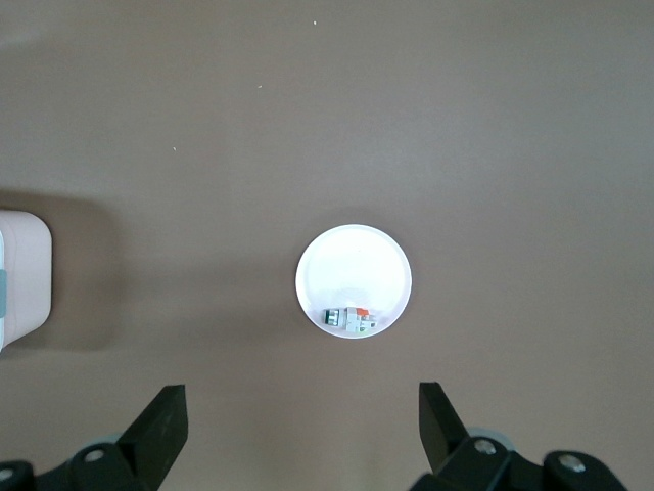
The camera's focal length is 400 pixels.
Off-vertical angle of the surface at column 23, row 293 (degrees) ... 14
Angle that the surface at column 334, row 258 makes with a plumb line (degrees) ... 87
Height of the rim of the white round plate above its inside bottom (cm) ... 1.3
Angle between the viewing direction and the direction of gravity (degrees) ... 6
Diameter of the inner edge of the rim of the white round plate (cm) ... 17.2
